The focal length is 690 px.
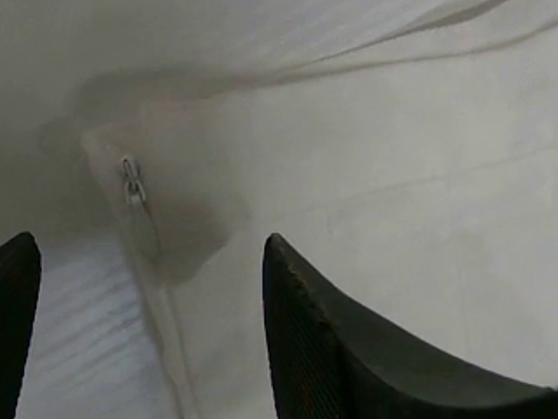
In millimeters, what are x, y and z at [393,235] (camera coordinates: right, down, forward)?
(31, 7, 196)

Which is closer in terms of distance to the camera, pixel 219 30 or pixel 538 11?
pixel 219 30

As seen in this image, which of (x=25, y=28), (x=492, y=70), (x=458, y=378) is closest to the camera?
(x=458, y=378)

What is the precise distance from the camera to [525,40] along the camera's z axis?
0.638ft

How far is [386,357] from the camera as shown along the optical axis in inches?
3.40

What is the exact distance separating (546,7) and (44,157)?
0.140 m

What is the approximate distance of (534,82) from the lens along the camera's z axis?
199 millimetres

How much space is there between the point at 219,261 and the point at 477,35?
0.297 feet

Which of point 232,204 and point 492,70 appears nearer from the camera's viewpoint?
point 232,204

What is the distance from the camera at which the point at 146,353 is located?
0.572 ft

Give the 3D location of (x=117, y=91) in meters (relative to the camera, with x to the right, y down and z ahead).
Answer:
(-0.037, -0.027, 0.150)

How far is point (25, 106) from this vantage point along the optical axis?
0.466 feet

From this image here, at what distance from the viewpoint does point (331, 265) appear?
19.0 centimetres

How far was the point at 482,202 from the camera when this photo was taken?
204 millimetres

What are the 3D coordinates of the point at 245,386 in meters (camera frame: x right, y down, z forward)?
(-0.010, 0.048, 0.190)

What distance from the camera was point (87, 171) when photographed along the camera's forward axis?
153mm

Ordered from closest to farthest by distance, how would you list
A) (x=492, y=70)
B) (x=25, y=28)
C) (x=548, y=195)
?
1. (x=25, y=28)
2. (x=492, y=70)
3. (x=548, y=195)

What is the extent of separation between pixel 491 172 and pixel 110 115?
11.0 centimetres

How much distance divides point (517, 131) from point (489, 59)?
2.3 cm

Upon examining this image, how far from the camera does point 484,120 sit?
0.644 feet

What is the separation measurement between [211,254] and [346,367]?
95mm

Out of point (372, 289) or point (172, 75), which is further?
point (372, 289)

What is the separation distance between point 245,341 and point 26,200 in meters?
0.071
